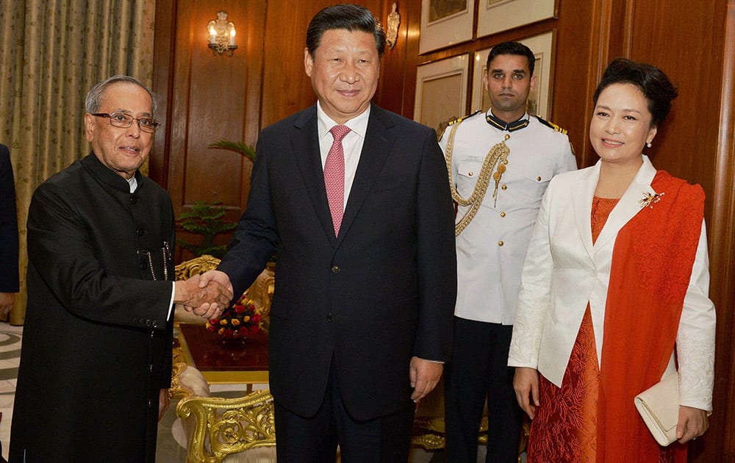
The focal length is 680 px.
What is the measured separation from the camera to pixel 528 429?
313 cm

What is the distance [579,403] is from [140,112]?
4.82 ft

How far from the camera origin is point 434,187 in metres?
1.90

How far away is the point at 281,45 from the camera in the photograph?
7.13 metres

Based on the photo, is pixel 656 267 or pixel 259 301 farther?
pixel 259 301

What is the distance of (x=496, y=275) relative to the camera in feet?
9.11

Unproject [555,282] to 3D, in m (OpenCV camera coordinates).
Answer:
(0.55, 0.15, 2.02)

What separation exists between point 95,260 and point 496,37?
3229 mm

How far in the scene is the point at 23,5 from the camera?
6.27 metres

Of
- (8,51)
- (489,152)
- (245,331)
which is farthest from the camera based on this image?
(8,51)

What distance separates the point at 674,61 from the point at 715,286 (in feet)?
2.94

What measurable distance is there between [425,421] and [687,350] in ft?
5.95

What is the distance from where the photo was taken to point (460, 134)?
3.00 meters

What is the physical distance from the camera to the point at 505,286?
9.04ft

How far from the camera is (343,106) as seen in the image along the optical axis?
6.32 feet

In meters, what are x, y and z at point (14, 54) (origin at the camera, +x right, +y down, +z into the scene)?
(-3.24, -1.62, 6.28)

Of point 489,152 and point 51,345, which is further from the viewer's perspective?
point 489,152

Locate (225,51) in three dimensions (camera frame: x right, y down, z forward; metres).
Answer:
(-1.44, -1.83, 6.93)

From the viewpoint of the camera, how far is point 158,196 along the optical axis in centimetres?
208

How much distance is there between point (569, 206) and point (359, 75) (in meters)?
0.72

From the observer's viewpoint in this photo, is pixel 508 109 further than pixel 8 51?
No

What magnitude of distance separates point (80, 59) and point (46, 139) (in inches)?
32.0

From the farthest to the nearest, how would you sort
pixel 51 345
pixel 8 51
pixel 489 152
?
pixel 8 51
pixel 489 152
pixel 51 345
